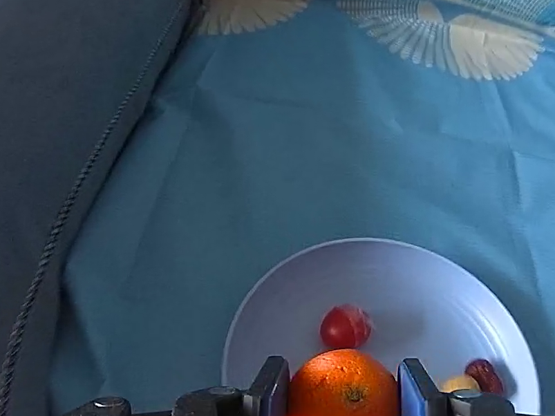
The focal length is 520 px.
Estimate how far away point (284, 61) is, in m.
0.492
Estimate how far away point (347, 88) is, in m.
0.482
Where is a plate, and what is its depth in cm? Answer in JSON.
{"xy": [428, 309], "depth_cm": 34.1}
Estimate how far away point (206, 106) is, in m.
0.431
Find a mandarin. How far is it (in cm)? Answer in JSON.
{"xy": [344, 399], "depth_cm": 13.4}
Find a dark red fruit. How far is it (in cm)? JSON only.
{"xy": [347, 327], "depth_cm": 30.3}
